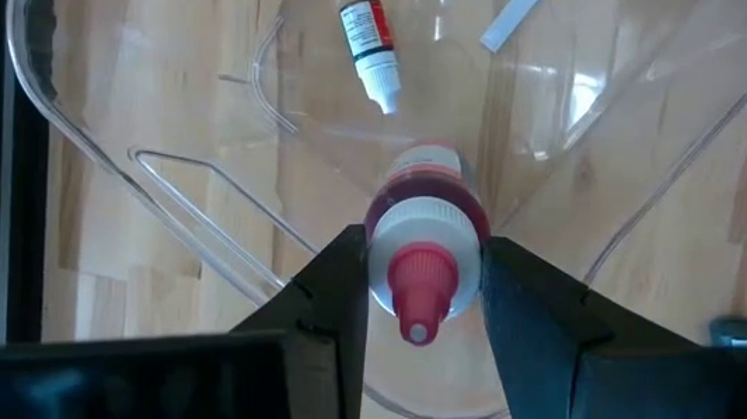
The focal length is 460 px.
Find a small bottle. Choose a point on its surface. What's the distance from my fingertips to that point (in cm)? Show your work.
Where the fingertips would meet: at (434, 251), depth ≈ 11.0 cm
Small bottle: at (365, 21), depth ≈ 18.8 cm
Forward = object depth − fingertip depth = 18.8 − 11.0 = 7.8 cm
Right of the fingertips ≈ -2.1 cm
Down from the fingertips ≈ -8.1 cm
Straight-line distance = √(forward² + right² + down²) = √(7.8² + (-2.1)² + (-8.1)²) = 11.4 cm
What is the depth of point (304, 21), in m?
0.216
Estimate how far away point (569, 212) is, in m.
0.202
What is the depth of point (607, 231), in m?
0.200
